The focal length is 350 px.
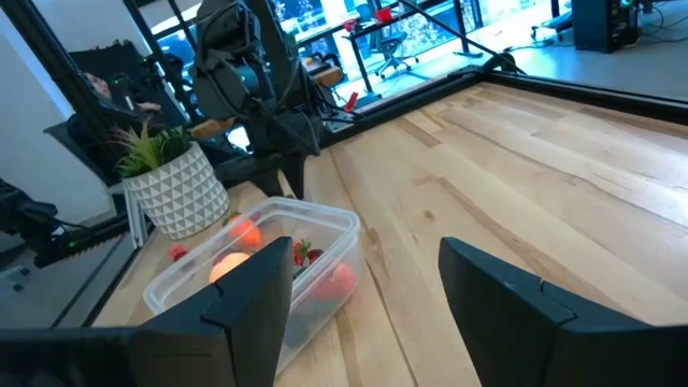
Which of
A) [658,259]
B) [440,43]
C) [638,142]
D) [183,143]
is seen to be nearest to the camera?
[658,259]

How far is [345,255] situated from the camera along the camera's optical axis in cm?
29.4

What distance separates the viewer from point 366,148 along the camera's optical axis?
0.657 meters

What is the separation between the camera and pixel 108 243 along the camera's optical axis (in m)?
0.720

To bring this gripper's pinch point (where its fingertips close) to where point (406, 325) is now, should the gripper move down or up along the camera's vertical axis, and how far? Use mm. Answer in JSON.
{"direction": "down", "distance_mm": 86}

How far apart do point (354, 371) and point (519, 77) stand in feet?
1.953

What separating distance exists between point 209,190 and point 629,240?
557 millimetres

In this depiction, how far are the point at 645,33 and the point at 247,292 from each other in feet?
13.719

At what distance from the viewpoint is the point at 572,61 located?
3016 millimetres

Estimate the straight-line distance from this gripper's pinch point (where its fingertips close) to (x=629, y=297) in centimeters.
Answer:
22.5

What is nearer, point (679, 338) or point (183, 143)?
point (679, 338)

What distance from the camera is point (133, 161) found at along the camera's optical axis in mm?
563

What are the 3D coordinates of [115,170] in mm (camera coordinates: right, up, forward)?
(-422, 46, 643)

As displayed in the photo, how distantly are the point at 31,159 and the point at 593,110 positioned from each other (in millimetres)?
3422

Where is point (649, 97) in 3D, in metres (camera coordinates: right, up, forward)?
(0.366, 0.116, 0.408)

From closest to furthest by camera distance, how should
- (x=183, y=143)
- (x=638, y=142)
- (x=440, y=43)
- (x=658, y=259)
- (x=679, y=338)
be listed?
(x=679, y=338)
(x=658, y=259)
(x=638, y=142)
(x=183, y=143)
(x=440, y=43)

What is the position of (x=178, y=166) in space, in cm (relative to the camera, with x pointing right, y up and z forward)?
(-25.8, 4.5, 54.8)

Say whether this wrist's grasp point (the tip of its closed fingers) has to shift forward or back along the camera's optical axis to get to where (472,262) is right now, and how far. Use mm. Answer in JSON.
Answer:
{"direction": "back", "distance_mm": 23}

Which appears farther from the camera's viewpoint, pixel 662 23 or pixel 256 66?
pixel 662 23

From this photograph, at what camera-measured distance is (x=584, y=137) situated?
41.4 centimetres

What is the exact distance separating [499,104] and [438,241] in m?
0.367

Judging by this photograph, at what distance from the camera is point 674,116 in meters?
0.375

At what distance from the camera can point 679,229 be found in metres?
0.260

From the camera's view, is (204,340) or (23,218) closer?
(204,340)

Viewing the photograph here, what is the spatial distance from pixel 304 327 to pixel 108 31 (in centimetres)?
295.5

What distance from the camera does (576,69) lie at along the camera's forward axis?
2.847 m

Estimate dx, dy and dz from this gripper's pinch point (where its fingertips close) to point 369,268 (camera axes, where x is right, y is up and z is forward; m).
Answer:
(0.017, -0.056, 0.246)
